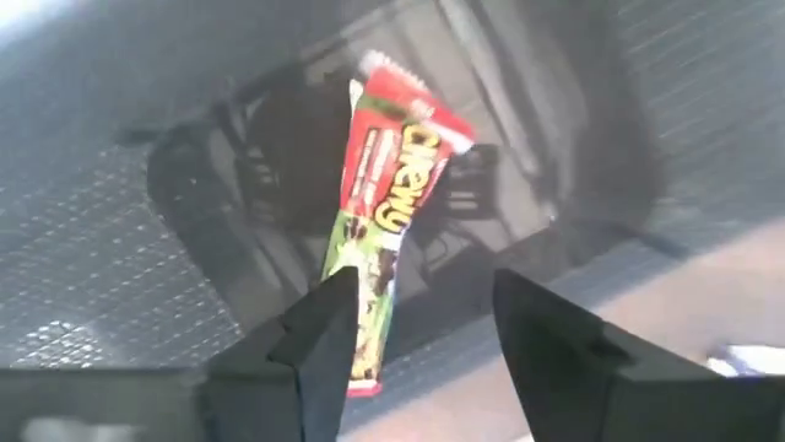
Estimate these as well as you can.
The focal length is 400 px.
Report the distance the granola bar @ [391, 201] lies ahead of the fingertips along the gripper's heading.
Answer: 24 mm.
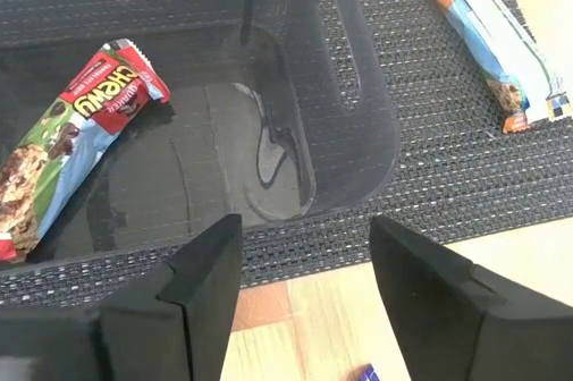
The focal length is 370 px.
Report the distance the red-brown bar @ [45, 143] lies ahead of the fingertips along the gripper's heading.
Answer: 55 mm.
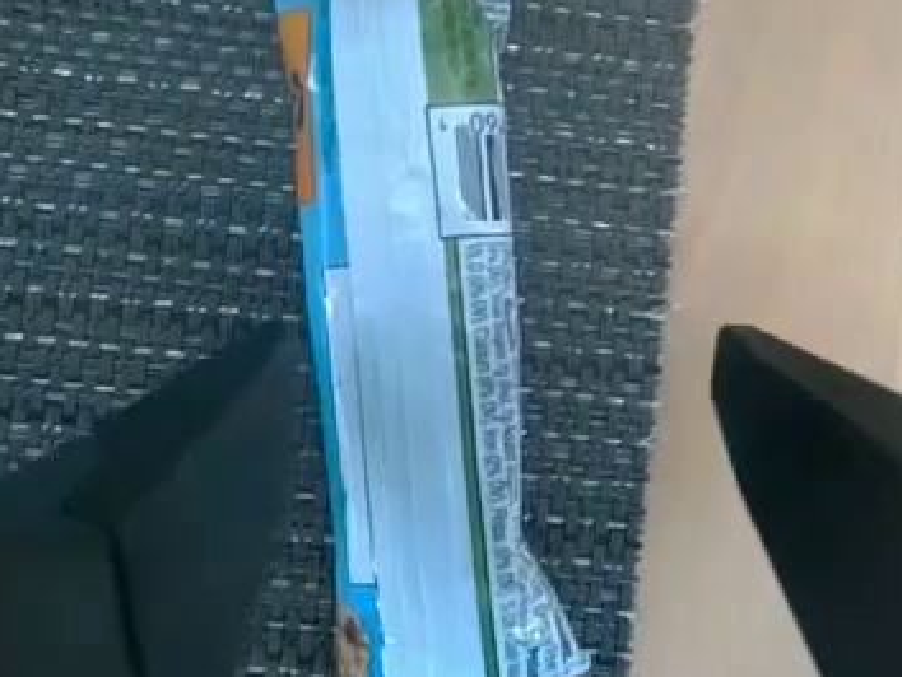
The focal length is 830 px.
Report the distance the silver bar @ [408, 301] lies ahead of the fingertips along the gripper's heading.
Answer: 11 mm.
